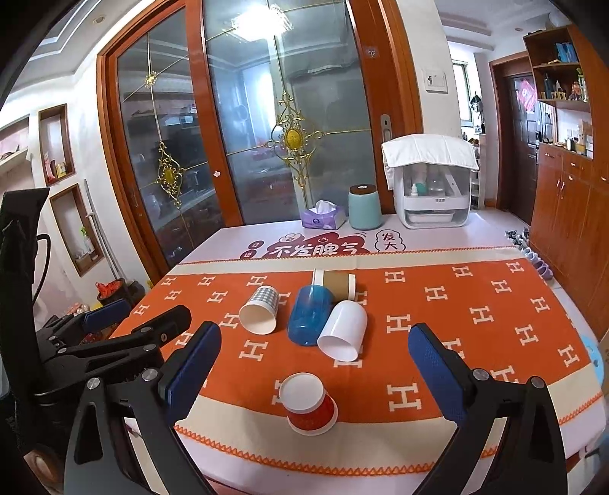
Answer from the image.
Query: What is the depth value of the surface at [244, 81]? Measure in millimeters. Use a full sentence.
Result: The z-distance from the camera to the surface at [244, 81] is 716mm.
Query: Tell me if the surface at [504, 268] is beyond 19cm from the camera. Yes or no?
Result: Yes
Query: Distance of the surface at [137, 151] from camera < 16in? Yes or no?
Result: No
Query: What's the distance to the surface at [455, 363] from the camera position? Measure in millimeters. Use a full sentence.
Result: The camera sees the surface at [455, 363] at a depth of 74mm.
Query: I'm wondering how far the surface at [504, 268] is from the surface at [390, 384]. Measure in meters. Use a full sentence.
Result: In the real scene, the surface at [390, 384] and the surface at [504, 268] are separated by 0.444m, point to point.
